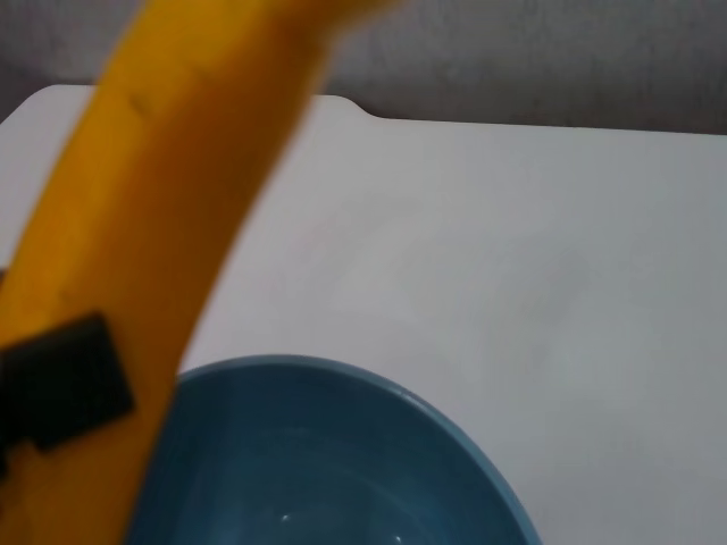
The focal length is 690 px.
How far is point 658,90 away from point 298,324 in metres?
0.264

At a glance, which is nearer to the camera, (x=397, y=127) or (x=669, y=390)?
(x=669, y=390)

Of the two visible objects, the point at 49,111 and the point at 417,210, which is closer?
the point at 417,210

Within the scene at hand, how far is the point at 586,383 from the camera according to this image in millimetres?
323

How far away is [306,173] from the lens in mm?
455

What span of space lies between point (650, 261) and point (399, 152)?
0.172 meters

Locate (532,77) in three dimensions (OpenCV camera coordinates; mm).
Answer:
(104, -127, 447)

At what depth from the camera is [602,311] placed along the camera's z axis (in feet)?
1.124

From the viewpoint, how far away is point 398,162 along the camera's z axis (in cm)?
44.1

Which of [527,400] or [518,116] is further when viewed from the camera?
[518,116]

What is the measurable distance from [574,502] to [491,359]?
77mm

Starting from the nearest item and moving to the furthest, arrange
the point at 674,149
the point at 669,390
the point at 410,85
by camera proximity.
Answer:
the point at 669,390, the point at 674,149, the point at 410,85

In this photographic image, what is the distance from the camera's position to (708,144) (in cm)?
38.9

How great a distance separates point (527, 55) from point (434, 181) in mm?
99

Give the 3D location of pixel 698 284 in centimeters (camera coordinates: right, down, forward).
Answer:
(16.0, 0.5, 34.0)

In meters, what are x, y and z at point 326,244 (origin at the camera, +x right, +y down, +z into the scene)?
(-0.027, -0.018, 0.410)

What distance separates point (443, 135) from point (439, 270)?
11.2 centimetres

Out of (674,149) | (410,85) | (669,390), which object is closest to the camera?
(669,390)

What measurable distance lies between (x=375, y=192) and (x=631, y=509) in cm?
23.0

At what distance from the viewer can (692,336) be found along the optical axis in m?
0.325

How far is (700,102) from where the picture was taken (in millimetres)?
427

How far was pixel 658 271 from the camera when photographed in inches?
13.73

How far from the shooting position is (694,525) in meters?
0.279
